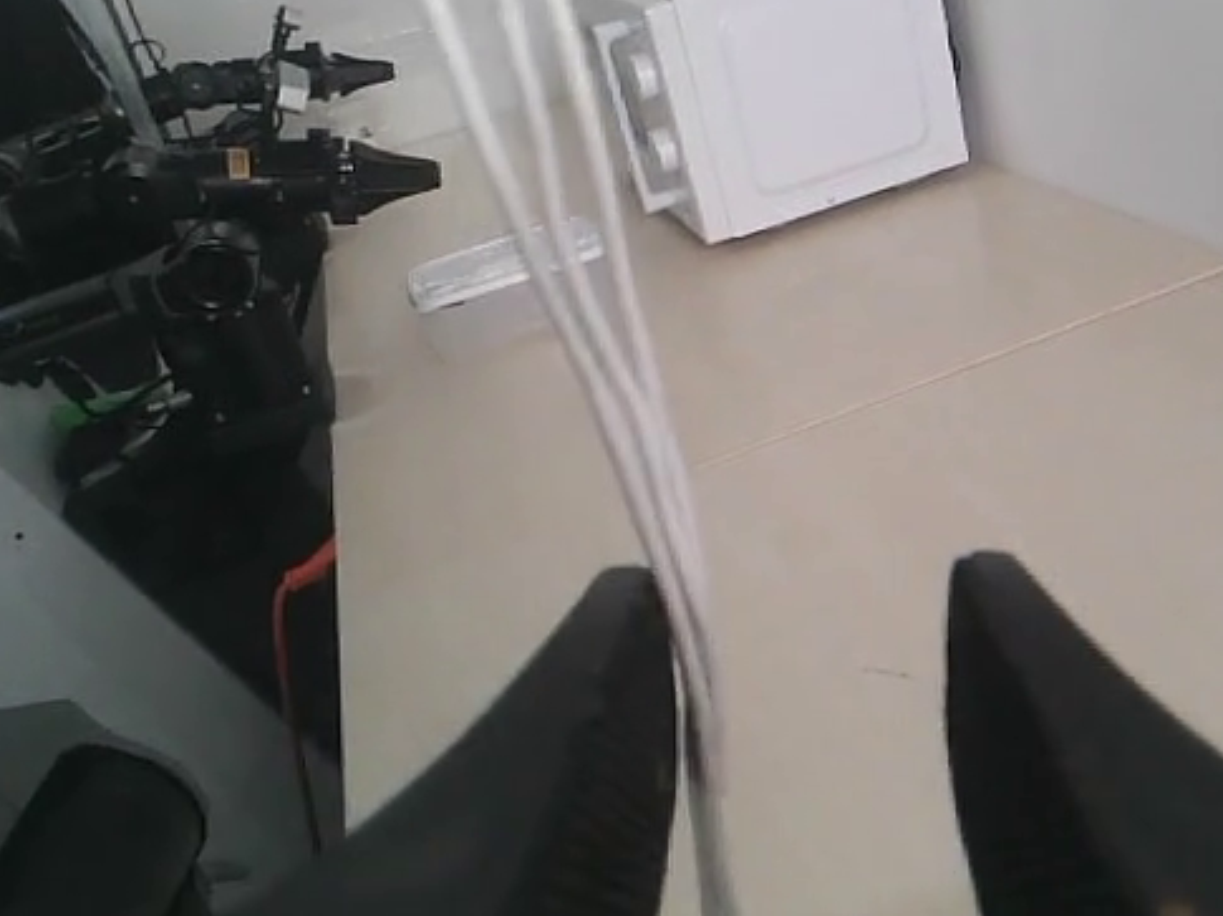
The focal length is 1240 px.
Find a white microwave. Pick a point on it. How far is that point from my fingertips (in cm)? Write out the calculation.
Where the fingertips would meet: at (804, 652), depth: about 12.0 cm
White microwave: at (782, 87), depth: about 117.1 cm
Forward = object depth - fingertip depth = 117.1 - 12.0 = 105.1 cm
Right of the fingertips: about -0.7 cm
Down from the fingertips: about -23.7 cm
Total distance = sqrt(forward^2 + right^2 + down^2) = sqrt(105.1^2 + (-0.7)^2 + (-23.7)^2) = 107.7 cm
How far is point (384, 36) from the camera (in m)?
1.966
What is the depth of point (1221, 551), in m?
0.661
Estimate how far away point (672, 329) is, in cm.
107.2
